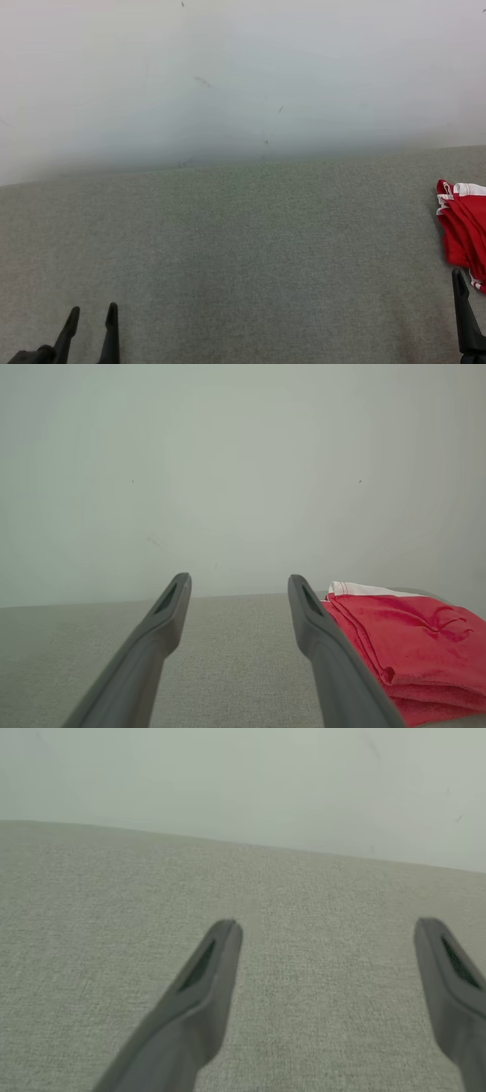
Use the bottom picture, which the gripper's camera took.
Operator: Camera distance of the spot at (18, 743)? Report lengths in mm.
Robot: 579 millimeters
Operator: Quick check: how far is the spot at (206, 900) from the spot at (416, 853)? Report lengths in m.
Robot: 0.424 meters
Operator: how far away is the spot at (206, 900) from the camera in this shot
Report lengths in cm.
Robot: 31.9 centimeters
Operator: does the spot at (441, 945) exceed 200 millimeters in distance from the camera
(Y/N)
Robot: N
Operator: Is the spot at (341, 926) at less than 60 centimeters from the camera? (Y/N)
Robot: Y
